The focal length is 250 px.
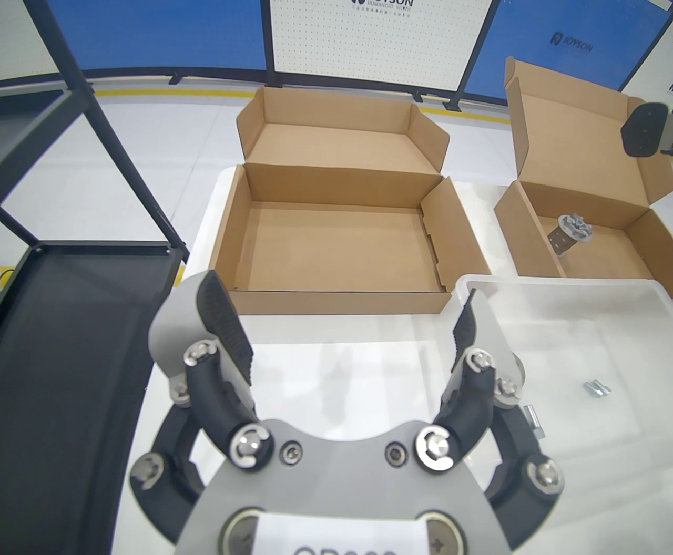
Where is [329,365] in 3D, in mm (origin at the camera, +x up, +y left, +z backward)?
(-100, 6, -293)

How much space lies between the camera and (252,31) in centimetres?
150.9

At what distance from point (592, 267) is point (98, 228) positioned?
167.2cm

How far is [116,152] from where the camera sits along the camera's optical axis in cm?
37.1

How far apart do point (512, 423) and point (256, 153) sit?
1.433 ft

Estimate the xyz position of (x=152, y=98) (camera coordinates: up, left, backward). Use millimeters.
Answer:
(1269, 1287, -1657)

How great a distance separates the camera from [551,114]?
17.41 inches

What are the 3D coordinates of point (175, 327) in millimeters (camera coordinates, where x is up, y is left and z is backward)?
(-16, 54, -84)

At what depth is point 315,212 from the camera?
421mm

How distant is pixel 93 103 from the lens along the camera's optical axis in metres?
0.317

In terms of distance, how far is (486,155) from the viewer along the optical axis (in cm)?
164.0

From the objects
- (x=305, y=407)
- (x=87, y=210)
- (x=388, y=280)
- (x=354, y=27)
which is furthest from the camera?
(x=354, y=27)

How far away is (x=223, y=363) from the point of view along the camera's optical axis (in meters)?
0.083

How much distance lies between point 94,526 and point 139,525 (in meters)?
0.210

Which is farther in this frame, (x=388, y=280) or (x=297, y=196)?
(x=297, y=196)

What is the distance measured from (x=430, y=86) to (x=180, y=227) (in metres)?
1.900

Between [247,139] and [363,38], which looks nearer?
[247,139]

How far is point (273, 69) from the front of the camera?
164.9cm

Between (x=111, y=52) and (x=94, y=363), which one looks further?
(x=111, y=52)

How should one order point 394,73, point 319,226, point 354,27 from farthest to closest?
point 394,73, point 354,27, point 319,226

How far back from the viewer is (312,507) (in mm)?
52

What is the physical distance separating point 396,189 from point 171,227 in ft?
1.512

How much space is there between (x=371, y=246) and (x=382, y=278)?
60mm
